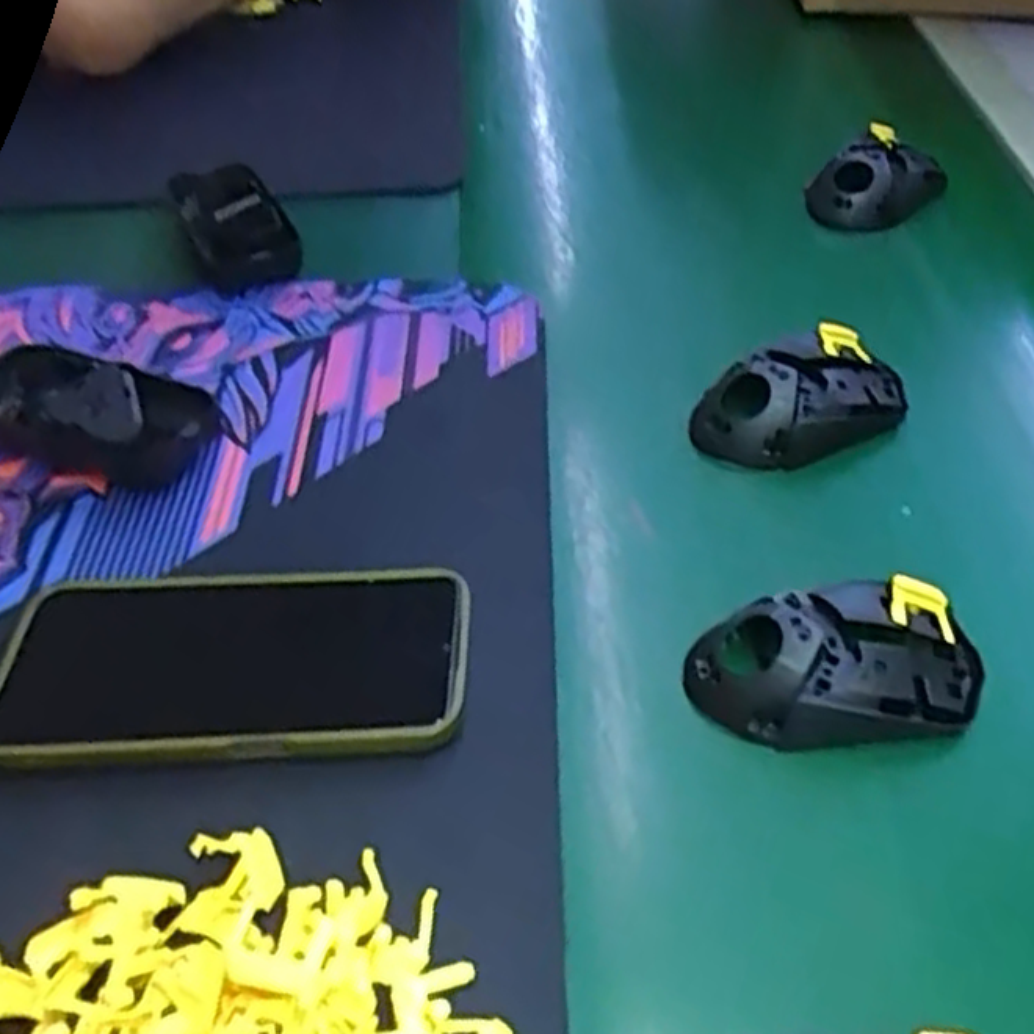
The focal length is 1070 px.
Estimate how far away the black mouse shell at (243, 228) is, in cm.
60.6
